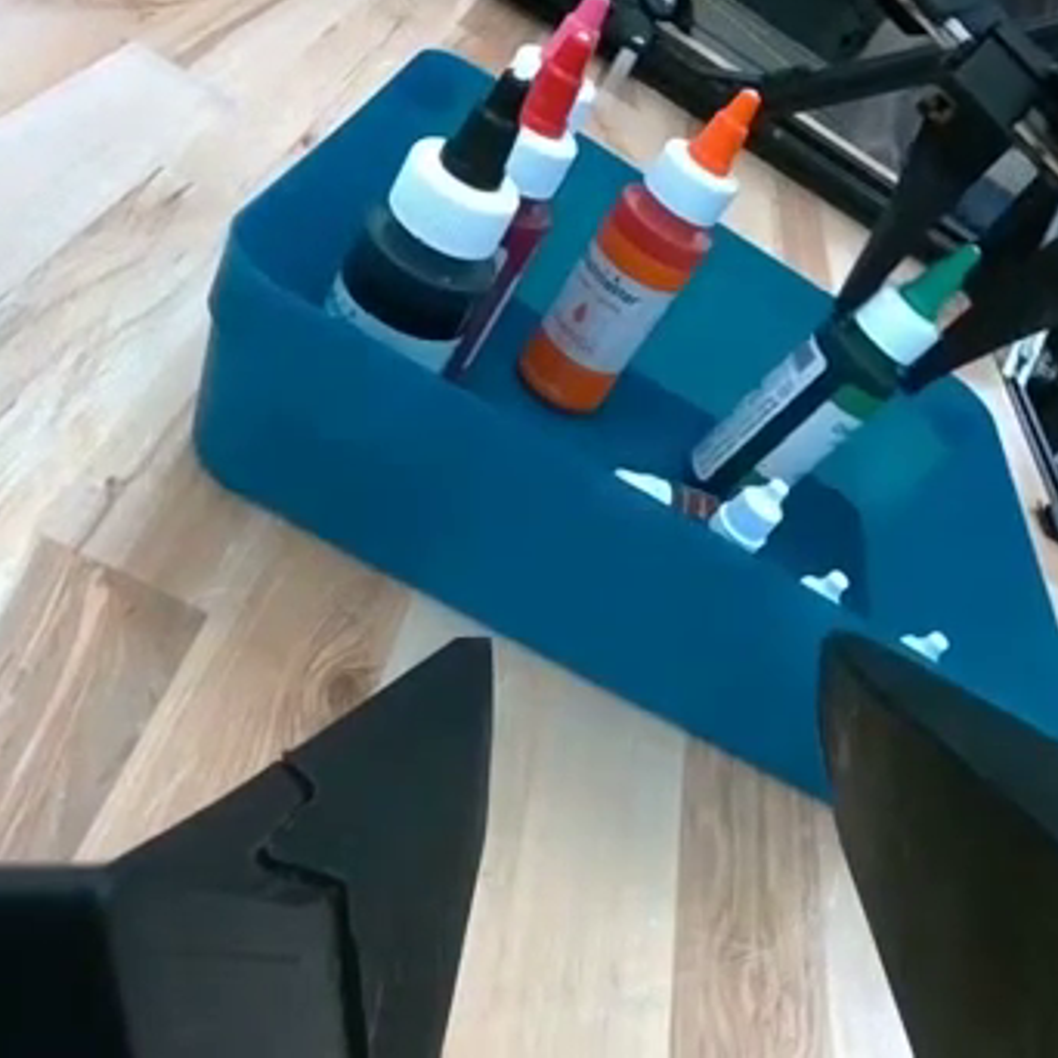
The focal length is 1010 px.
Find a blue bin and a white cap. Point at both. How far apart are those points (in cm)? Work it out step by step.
Blue bin: at (419, 468), depth ≈ 24.2 cm
White cap: at (453, 211), depth ≈ 22.3 cm
Difference across the image ≈ 5.7 cm
Depth difference = 24.2 - 22.3 = 1.9 cm
Straight-line distance = √(difference across the image² + depth difference²) = √(5.7² + 1.9²) = 6.0 cm
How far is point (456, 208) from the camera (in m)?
0.223
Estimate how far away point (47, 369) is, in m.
0.258
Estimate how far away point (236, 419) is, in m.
0.245
